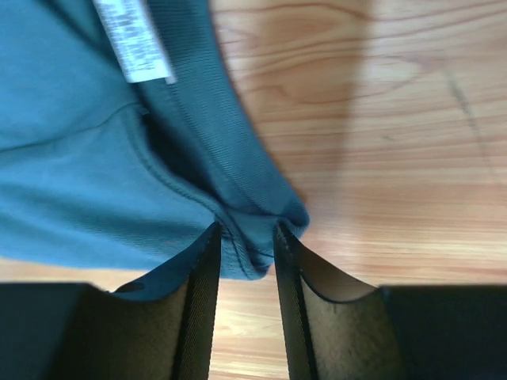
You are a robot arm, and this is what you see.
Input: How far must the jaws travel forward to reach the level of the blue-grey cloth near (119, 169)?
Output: around 0.007 m
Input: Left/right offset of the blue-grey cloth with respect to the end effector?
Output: 0.054 m to the left
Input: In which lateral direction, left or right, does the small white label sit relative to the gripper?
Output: left
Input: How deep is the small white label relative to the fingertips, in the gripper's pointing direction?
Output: around 0.015 m
